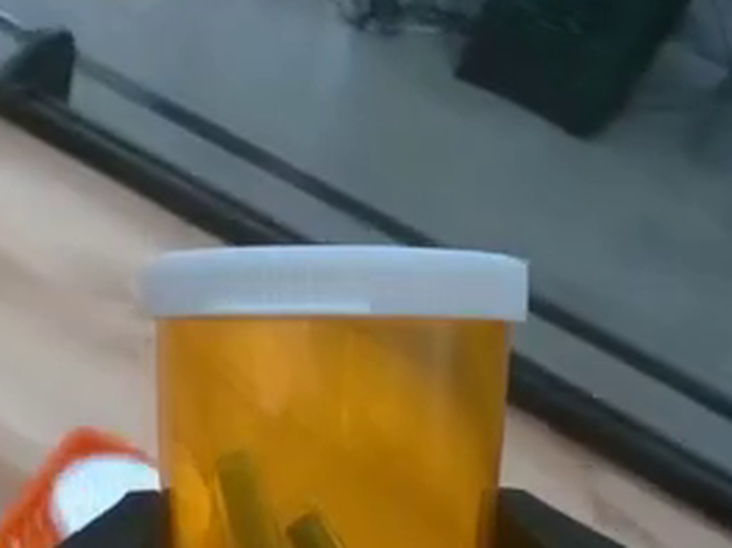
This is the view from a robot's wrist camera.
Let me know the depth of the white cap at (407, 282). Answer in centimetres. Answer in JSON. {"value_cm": 8.7}
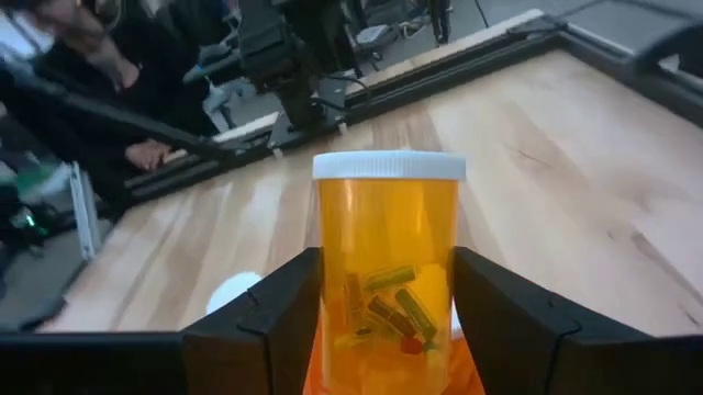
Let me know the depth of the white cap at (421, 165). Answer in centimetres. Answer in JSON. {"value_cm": 8.7}
